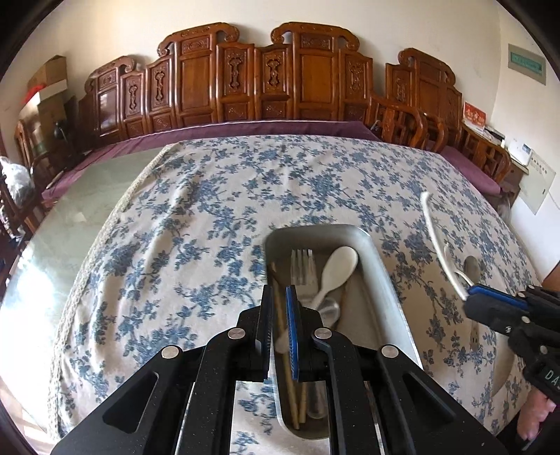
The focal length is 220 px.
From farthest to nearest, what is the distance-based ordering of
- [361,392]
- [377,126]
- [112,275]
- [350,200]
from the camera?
1. [377,126]
2. [350,200]
3. [112,275]
4. [361,392]

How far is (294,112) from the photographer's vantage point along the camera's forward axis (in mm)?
1085

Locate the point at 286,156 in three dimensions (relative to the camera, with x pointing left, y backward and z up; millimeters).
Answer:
(-16, -486, 193)

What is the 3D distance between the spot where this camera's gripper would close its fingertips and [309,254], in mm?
133

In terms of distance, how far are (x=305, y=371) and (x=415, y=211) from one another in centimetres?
40.2

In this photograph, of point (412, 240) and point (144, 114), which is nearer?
point (412, 240)

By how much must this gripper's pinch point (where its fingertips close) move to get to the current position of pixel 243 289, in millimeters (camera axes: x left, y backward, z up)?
(42, -114, -25)

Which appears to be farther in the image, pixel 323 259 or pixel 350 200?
pixel 350 200

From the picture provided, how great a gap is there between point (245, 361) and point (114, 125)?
1700mm

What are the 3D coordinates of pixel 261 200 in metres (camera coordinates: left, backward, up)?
(0.032, -0.363, 0.065)

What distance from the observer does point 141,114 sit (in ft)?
3.32

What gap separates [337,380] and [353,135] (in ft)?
3.62

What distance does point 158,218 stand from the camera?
32.9cm

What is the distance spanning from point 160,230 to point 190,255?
7.8 cm

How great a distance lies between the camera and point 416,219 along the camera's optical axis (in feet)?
1.12

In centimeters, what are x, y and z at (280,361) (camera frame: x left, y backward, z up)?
(0.0, -18.1, -11.7)

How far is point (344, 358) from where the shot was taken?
65 mm

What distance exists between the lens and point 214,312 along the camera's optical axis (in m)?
0.22

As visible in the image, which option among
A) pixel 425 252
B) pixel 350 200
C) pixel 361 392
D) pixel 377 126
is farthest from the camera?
pixel 377 126

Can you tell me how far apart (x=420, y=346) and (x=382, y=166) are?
0.44 m

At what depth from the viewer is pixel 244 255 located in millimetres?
281

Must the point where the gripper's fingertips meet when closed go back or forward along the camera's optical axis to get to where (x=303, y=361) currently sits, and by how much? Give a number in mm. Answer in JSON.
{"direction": "back", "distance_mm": 63}

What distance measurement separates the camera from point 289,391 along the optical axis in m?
0.16

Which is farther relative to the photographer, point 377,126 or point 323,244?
point 377,126

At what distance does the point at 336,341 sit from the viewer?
0.07m

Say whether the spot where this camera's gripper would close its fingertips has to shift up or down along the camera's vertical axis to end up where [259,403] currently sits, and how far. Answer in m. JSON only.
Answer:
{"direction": "down", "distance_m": 0.117}

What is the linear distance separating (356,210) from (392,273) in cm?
13.2
